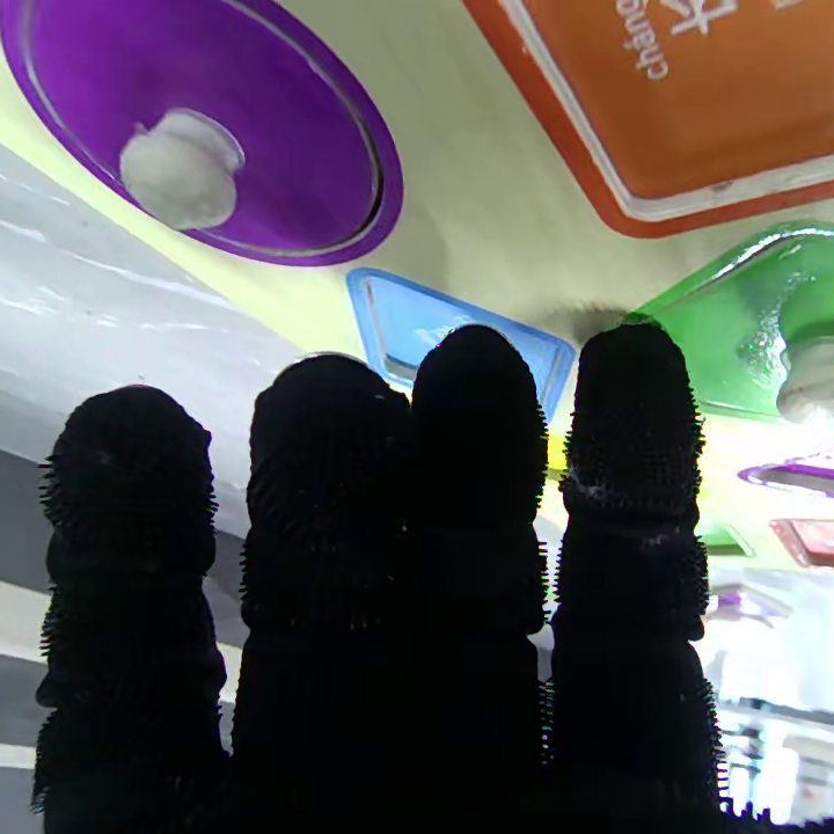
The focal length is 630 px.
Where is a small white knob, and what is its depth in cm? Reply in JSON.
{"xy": [180, 158], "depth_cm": 7.6}
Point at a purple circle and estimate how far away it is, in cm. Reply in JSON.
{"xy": [114, 59], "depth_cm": 7.3}
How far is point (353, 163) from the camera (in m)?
0.083
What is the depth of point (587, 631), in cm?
9.8
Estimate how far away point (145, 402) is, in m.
0.089
